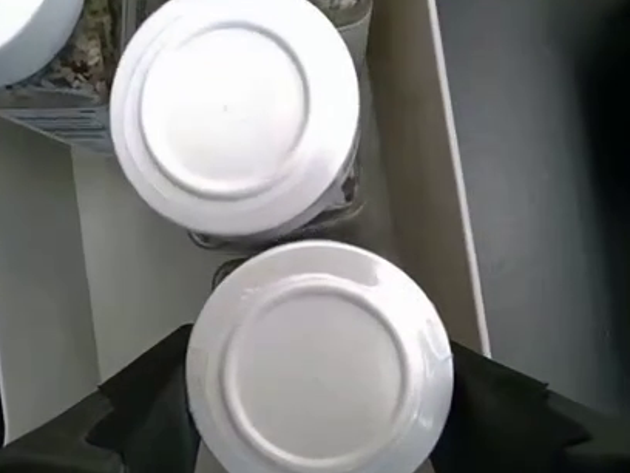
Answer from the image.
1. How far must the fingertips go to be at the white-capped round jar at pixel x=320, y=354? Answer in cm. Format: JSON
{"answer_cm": 2.7}
